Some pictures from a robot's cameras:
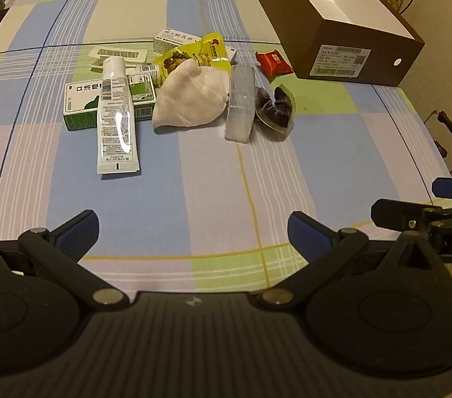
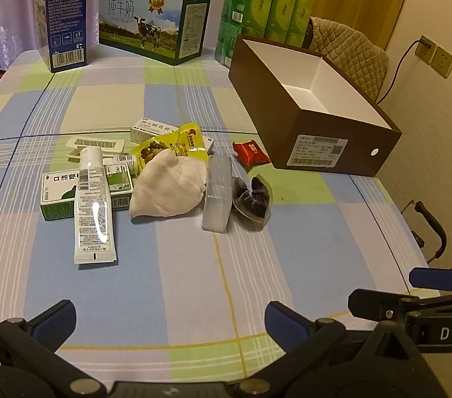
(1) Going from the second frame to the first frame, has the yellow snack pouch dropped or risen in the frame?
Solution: risen
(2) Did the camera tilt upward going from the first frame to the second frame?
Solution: yes
